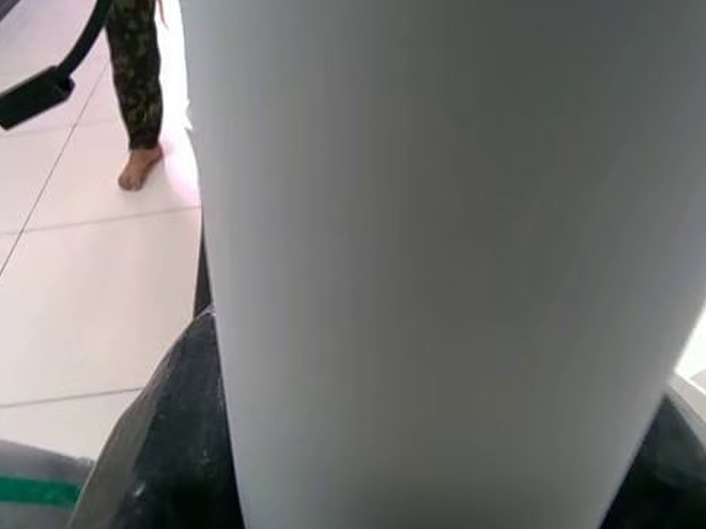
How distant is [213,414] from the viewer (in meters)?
0.063

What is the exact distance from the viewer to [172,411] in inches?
2.46

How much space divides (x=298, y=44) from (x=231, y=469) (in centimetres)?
4.2

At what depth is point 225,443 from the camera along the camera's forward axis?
2.39 inches

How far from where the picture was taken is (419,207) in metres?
0.044

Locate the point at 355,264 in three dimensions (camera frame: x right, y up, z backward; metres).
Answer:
(0.000, 0.000, -0.047)

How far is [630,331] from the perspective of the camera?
0.052m

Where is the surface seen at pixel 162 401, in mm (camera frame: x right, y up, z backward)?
(-21, -15, -64)

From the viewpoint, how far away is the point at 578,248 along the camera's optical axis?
0.046 m

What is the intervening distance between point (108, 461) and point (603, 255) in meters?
0.050

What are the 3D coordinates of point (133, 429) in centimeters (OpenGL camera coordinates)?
(-2.3, -1.7, -6.1)

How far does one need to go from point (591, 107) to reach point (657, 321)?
0.88 inches

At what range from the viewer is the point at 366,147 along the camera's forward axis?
0.139ft

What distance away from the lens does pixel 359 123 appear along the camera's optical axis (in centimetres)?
4.2

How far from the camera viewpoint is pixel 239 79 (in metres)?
0.044
